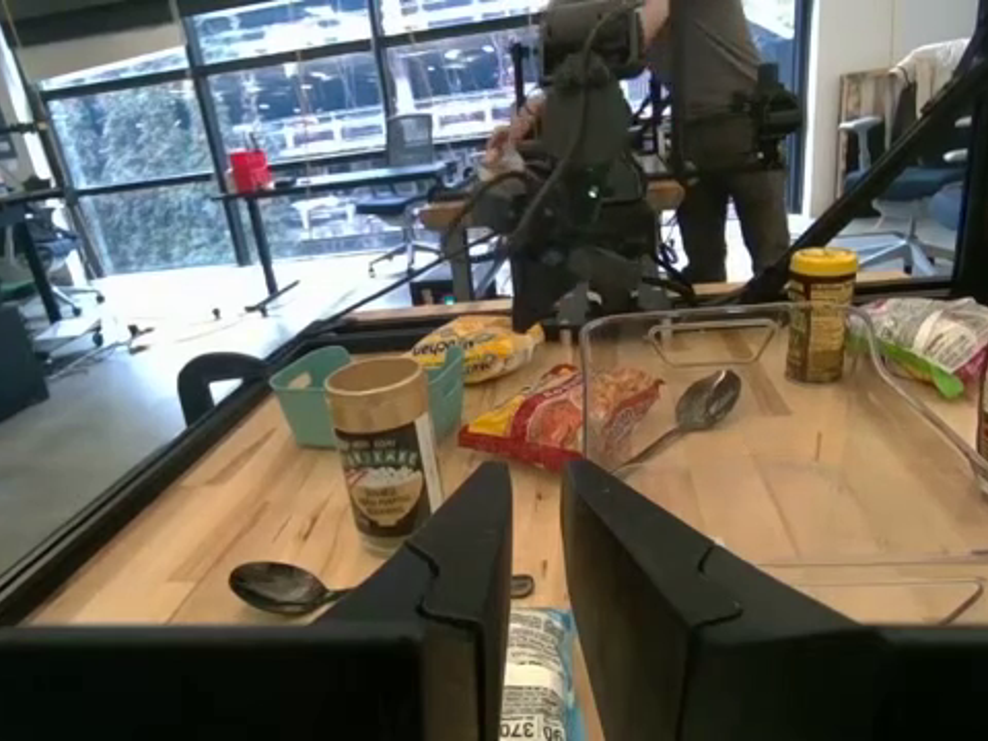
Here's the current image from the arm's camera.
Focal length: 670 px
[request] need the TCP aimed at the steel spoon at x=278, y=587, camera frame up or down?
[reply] Down
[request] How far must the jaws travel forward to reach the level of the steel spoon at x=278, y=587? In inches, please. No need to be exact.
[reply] 8 in
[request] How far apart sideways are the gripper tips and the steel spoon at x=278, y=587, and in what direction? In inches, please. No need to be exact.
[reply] Left by 5 in
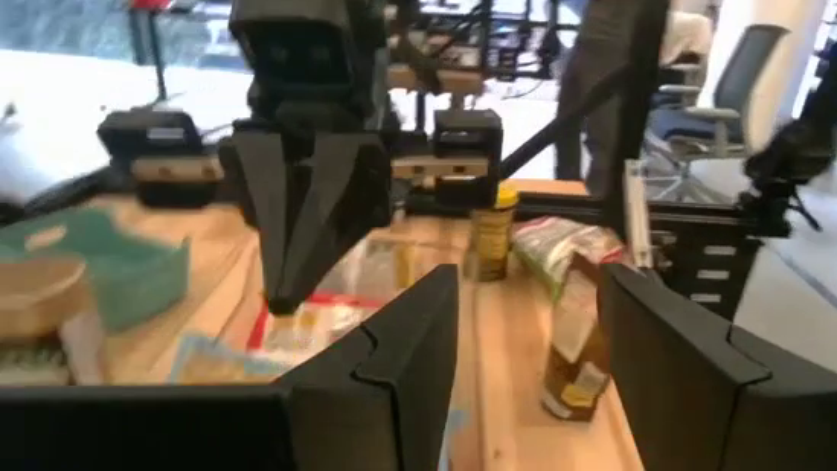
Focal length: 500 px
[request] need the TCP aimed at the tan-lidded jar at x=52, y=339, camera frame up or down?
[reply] Down
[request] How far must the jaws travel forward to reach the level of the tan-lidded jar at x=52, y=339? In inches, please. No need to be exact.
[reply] 6 in
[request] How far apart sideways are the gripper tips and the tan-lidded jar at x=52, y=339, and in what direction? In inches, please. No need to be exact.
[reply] Left by 11 in
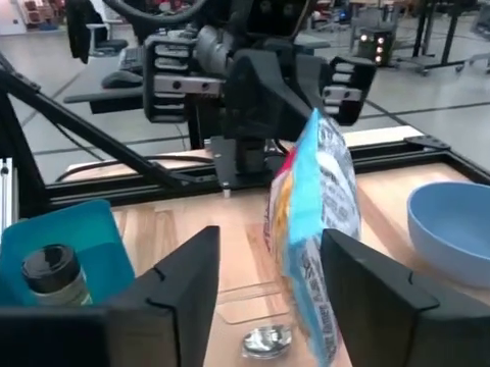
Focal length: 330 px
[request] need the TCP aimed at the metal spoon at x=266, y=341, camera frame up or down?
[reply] Down
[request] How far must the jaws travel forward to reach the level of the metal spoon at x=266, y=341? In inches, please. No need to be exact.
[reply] 6 in
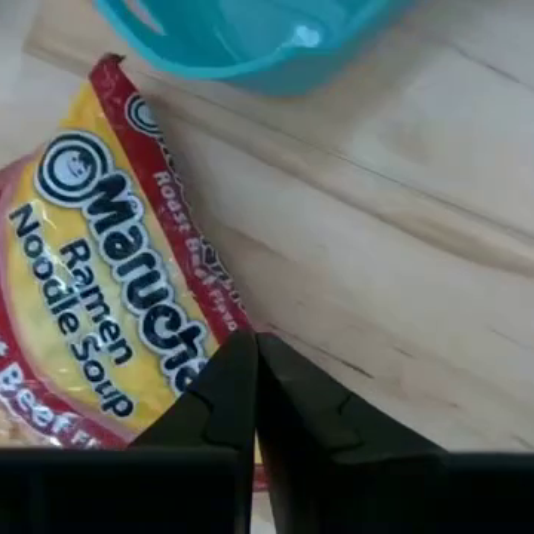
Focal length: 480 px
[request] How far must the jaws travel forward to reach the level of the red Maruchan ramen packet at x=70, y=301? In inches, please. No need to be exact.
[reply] 1 in
